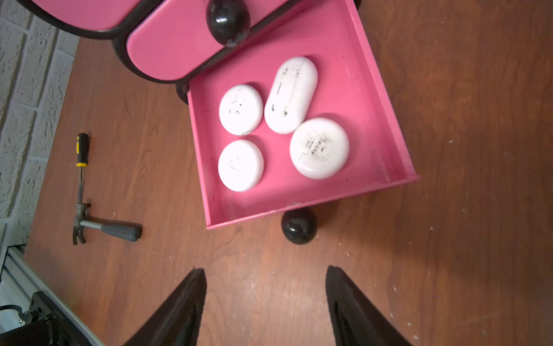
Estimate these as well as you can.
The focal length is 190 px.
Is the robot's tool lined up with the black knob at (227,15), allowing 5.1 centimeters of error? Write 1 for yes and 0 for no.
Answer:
0
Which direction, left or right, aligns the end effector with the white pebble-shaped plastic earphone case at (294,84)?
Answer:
right
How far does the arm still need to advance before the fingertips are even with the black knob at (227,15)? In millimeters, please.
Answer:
93
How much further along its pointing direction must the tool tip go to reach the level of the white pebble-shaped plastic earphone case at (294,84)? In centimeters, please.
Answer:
12.3
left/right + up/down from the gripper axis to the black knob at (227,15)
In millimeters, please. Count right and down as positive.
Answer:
(-28, -116)
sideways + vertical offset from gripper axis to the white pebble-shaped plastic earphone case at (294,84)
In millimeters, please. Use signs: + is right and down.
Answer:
(21, -75)
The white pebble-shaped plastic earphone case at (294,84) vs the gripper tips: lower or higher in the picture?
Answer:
higher
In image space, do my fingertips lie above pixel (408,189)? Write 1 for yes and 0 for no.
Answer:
0
